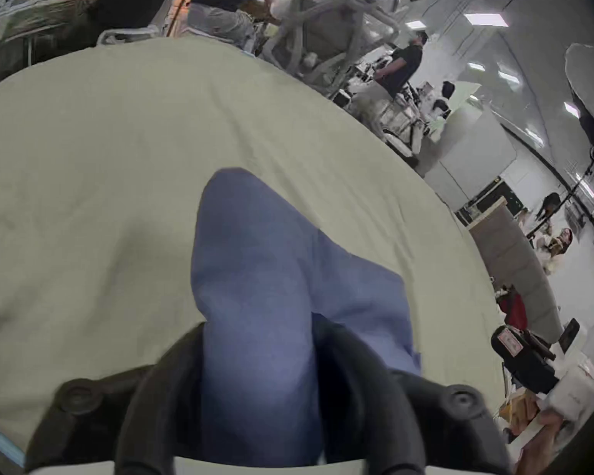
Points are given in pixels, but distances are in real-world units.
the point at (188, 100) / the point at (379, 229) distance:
38.8 cm.
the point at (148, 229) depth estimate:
14.1 cm.
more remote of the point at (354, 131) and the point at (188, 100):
The point at (354, 131).
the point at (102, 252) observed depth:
10.9 cm.
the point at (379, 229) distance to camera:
37.3 cm.
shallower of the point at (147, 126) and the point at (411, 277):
The point at (147, 126).
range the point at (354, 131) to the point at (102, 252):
80.6 cm.
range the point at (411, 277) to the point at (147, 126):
45.3 cm.
